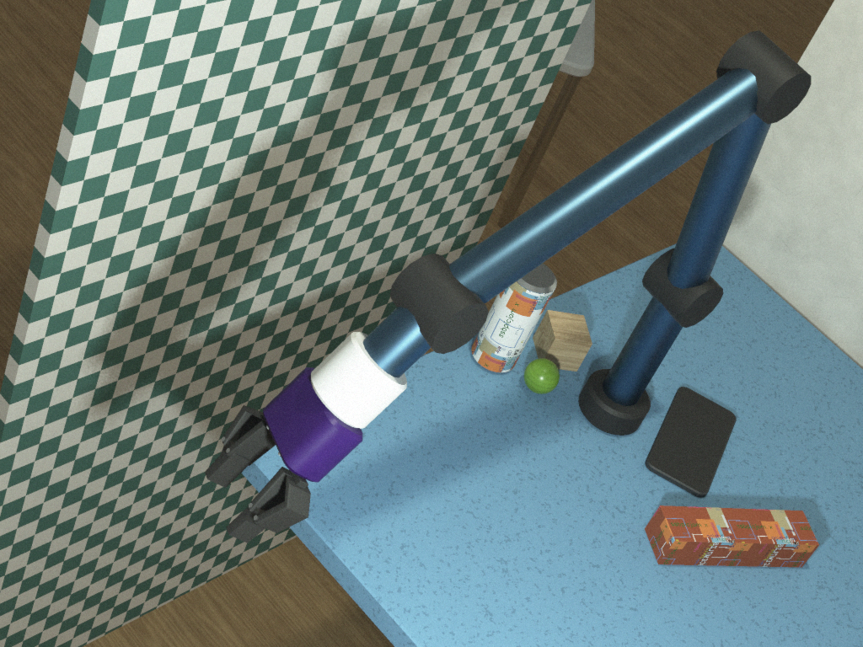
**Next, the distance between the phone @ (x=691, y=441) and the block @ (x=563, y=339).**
0.19 m

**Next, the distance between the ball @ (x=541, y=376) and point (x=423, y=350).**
0.44 m

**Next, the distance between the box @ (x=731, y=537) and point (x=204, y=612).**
1.18 m

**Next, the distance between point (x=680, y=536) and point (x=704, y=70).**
3.01 m

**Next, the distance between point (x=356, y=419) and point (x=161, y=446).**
0.91 m

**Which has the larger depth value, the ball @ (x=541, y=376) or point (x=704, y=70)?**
Point (x=704, y=70)

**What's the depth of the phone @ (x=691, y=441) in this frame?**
1.83 m

